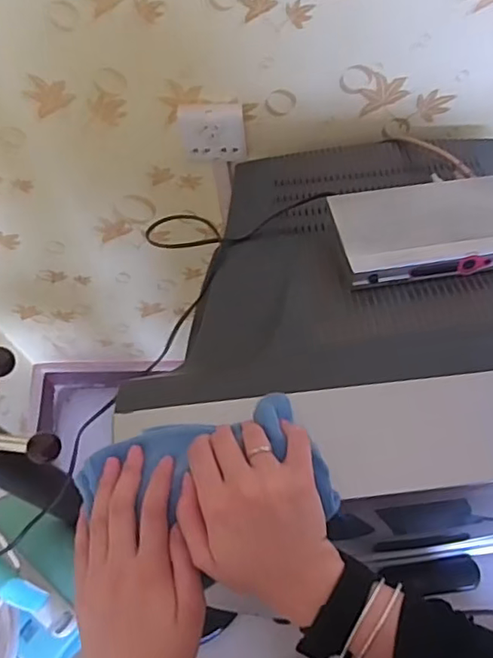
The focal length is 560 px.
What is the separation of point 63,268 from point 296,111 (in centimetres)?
55.6

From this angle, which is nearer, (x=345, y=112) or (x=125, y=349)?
(x=345, y=112)

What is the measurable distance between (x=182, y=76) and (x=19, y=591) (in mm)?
641

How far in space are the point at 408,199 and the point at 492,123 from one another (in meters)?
0.280

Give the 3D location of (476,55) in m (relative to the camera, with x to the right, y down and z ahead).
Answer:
(0.287, -0.339, 0.669)

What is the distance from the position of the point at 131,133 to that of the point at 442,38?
1.420 ft

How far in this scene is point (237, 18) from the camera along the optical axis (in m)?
0.662

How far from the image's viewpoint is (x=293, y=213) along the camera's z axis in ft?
2.193

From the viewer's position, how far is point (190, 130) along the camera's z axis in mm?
776

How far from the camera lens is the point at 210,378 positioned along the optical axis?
51.3 cm

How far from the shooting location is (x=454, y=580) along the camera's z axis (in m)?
0.780

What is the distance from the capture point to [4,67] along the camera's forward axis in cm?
74.8

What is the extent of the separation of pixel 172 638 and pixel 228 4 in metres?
0.633

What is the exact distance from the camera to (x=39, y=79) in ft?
2.482

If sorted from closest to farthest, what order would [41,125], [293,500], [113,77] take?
[293,500]
[113,77]
[41,125]

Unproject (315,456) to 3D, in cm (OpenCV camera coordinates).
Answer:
(4.9, 8.8, 38.4)

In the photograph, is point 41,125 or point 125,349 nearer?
point 41,125

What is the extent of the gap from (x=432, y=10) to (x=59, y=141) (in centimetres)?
53.2

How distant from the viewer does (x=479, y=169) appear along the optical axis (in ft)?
2.229

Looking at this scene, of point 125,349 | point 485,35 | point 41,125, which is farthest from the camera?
point 125,349

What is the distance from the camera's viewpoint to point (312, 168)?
2.371 feet

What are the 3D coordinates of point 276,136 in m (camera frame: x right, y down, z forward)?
(0.045, -0.272, 0.794)

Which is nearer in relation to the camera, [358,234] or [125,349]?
[358,234]
